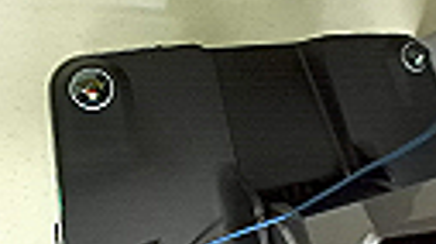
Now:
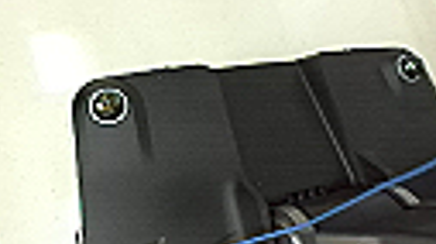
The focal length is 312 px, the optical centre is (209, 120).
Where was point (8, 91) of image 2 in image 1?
out of view
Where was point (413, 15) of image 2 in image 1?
out of view
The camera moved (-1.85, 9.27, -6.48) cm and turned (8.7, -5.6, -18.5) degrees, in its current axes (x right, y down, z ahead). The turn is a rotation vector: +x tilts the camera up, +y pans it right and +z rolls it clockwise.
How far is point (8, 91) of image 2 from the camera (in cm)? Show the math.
Same point in image 1: out of view, so can't triangulate
Depth by eye: about 69.7 cm
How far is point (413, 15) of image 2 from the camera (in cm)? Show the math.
Same point in image 1: out of view, so can't triangulate
Depth by eye: about 101.7 cm
